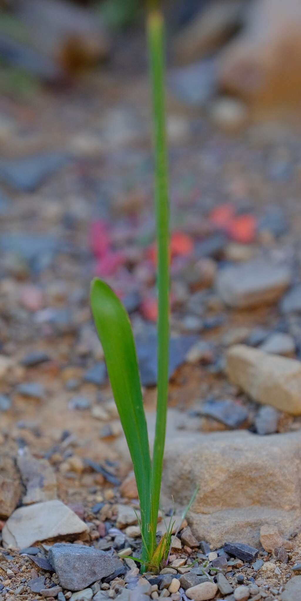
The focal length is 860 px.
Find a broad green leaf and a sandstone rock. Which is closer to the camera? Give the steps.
Broad green leaf: pixel (124, 386), depth: about 29.0 cm
Sandstone rock: pixel (252, 283), depth: about 46.8 cm
Depths: 29.0 < 46.8
Closer: broad green leaf
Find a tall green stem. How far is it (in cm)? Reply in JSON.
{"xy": [164, 255], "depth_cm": 27.4}
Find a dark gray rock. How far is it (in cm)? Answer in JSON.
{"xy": [79, 565], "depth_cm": 29.8}
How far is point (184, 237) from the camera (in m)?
0.535
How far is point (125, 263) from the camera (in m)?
0.519
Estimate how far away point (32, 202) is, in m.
0.618
